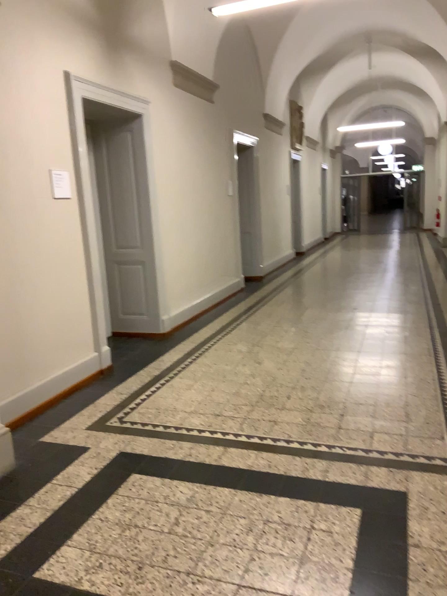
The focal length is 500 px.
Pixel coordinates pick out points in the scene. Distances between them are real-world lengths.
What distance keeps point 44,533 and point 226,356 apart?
2641 millimetres

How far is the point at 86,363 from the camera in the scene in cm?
411

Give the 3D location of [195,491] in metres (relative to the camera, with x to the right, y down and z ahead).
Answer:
(-0.14, 1.01, 2.51)

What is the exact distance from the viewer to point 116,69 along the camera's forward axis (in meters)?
4.58

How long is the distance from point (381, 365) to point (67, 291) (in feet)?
8.74

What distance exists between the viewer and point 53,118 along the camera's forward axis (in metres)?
3.70

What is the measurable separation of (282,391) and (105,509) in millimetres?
1757

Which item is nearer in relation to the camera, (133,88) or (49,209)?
(49,209)

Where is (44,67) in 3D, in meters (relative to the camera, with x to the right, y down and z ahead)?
(-1.29, -1.63, 3.60)

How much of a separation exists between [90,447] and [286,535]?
1.39m

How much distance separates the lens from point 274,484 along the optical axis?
2.54 meters

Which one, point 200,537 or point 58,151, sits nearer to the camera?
point 200,537

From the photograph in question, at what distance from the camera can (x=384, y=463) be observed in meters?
2.69

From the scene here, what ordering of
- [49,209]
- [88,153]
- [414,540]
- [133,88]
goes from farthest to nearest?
[133,88] > [88,153] > [49,209] > [414,540]

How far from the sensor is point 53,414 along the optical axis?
137 inches

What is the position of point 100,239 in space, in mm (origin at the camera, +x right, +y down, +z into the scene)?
(-1070, -452, 4336)

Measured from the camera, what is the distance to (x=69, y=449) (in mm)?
2996

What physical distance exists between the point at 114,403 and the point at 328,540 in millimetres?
2018

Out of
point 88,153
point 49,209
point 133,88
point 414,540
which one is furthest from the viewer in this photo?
point 133,88

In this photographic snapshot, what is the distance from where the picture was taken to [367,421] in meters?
3.21

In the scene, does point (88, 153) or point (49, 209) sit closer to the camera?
point (49, 209)

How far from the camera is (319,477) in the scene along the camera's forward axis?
2584 mm

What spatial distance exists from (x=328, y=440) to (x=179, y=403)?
1172 mm
